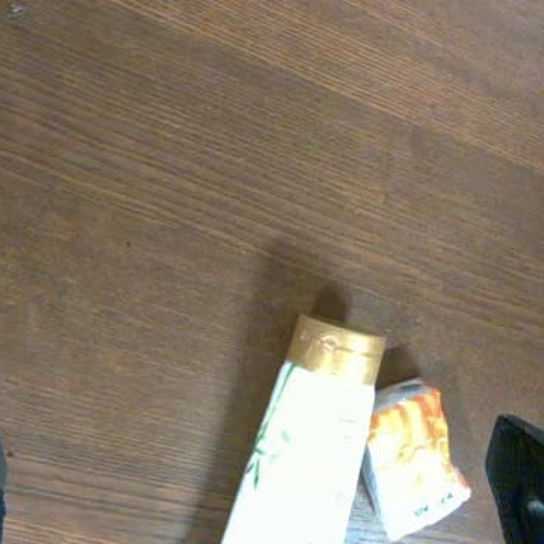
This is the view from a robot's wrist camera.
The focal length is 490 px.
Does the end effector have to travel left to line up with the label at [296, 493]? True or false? False.
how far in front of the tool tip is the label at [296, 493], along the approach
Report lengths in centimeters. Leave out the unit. 9.9
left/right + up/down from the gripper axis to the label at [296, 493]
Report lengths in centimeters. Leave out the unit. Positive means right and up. 2.4, -13.3
